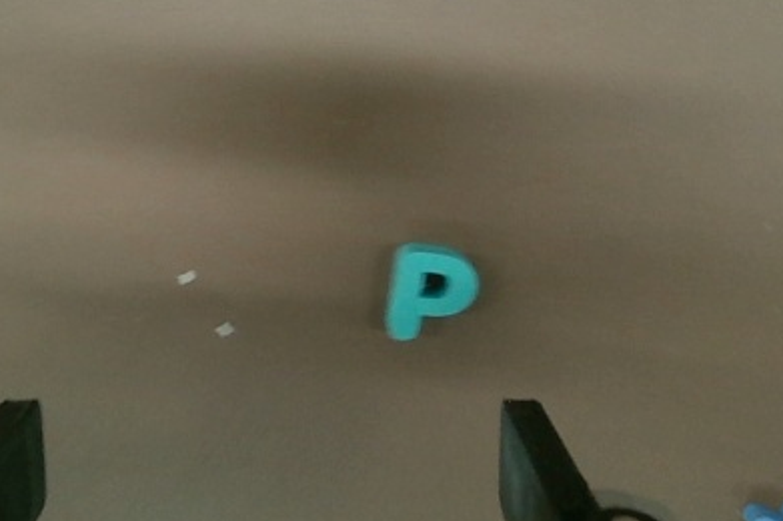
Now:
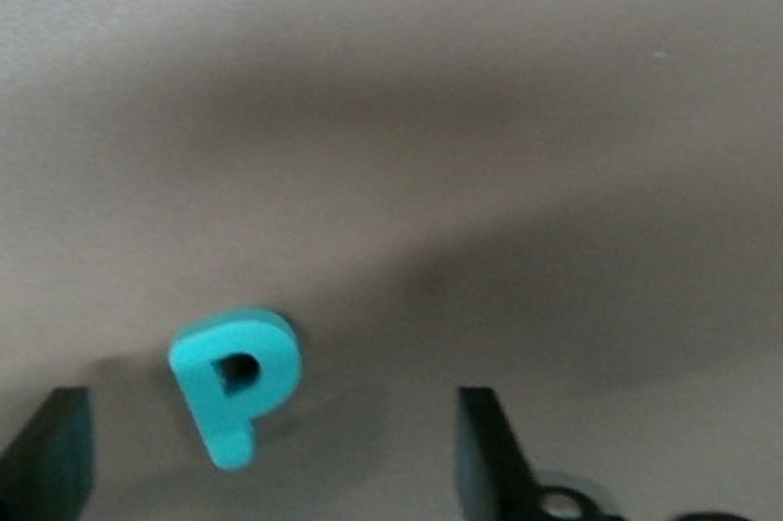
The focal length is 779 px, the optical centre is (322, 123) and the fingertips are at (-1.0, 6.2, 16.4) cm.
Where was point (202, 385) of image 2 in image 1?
[407, 283]
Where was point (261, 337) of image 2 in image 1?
[458, 270]
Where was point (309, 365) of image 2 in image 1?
[476, 300]
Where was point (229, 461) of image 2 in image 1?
[398, 335]
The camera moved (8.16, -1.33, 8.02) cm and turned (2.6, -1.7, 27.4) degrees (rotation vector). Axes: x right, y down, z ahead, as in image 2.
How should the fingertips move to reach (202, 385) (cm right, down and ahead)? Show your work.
Same point in image 1: (407, 283)
Lens distortion: small
Without the rotation = (407, 283) rotated by (-2.6, 1.7, -27.4) degrees = (504, 256)
Parallax in x = 504 − 202 = 302 px
Pixels from centre = 504 − 322 = 182 px
Depth = (focal length × move right − pixels from centre × move ahead) / parallax = (779 × 8.16 − 182 × 8.02) / 302 = (6356.64 − 1459.64) / 302 = 4897 / 302 = 16.2 cm
Right of the camera = (x − centre x) × depth / focal length = (202 − 322) × 16.2 / 779 = -2.5 cm
Down from the camera = (y − centre y) × depth / focal length = (385 − 123) × 16.2 / 779 = 5.4 cm
From the fingertips = (right, down, depth) − fingertips = (-2.5, 5.4, 16.2) − (-1.0, 6.2, 16.4) = (-1.5, -0.8, -0.2) cm
Would closing now pinch that exact spot? yes
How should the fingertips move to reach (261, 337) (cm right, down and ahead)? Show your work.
Same point in image 1: (458, 270)
Lens distortion: small
Without the rotation = (458, 270) rotated by (-2.6, 1.7, -27.4) degrees = (544, 221)
Parallax in x = 544 − 261 = 283 px
Pixels from centre = 544 − 322 = 222 px
Depth = (focal length × move right − pixels from centre × move ahead) / parallax = (779 × 8.16 − 222 × 8.02) / 283 = (6356.64 − 1780.44) / 283 = 4576.2 / 283 = 16.2 cm
Right of the camera = (x − centre x) × depth / focal length = (261 − 322) × 16.2 / 779 = -1.3 cm
Down from the camera = (y − centre y) × depth / focal length = (337 − 123) × 16.2 / 779 = 4.5 cm
From the fingertips = (right, down, depth) − fingertips = (-1.3, 4.5, 16.2) − (-1.0, 6.2, 16.4) = (-0.3, -1.7, -0.2) cm
Would closing now pinch that exact spot? maybe
